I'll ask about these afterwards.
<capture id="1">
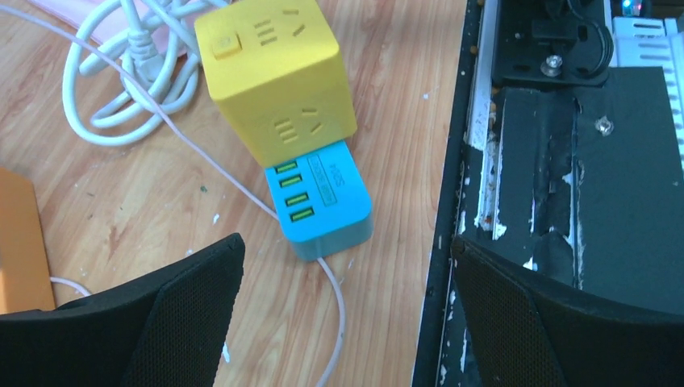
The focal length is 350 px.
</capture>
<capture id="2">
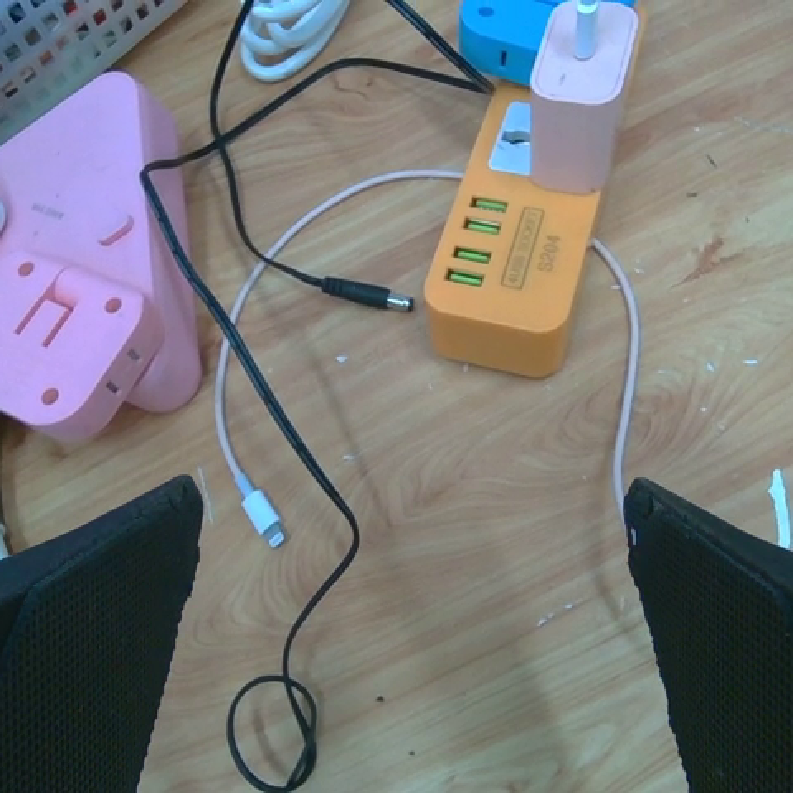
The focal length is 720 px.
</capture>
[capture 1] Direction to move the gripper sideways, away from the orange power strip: right.
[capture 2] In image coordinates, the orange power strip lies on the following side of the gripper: right.
